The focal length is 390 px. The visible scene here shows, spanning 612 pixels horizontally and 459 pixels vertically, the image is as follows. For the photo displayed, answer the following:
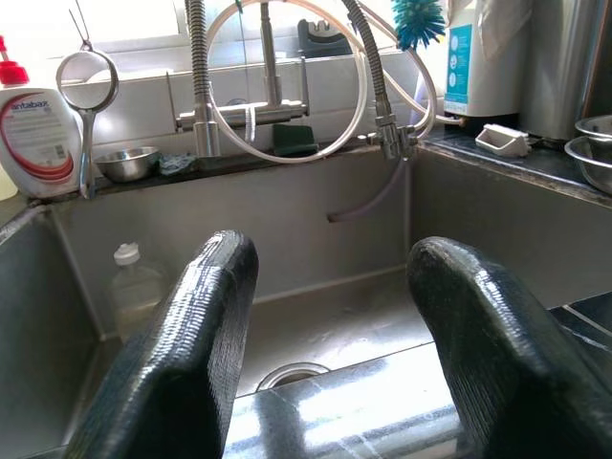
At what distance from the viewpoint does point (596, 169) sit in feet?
1.046

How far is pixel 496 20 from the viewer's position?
0.479 meters

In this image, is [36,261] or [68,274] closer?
[36,261]

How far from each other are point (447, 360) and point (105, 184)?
536mm

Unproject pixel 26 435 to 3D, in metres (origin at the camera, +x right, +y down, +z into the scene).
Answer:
(-0.263, 0.194, 0.355)

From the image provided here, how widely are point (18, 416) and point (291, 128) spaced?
0.478 meters

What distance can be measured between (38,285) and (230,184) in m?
0.264

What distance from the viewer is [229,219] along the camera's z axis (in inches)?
22.63

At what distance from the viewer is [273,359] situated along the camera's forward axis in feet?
1.720

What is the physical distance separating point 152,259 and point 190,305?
54.6 centimetres

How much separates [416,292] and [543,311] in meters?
0.040

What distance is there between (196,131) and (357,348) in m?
0.352

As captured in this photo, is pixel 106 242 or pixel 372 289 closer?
pixel 106 242

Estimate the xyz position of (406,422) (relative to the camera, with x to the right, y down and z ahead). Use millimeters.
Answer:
(36, 71, 139)

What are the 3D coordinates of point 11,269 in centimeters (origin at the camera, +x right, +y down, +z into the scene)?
(-30.4, 4.3, 39.0)

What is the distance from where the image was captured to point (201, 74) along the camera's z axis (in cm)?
35.6

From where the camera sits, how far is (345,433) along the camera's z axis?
13.7 centimetres

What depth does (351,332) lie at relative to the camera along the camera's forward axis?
0.556 meters

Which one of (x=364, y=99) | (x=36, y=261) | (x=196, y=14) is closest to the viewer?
(x=196, y=14)

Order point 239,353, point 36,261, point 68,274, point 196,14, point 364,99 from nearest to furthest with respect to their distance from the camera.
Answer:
point 239,353, point 196,14, point 36,261, point 68,274, point 364,99

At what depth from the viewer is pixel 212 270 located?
7.3 cm

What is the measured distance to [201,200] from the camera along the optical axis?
55.3cm
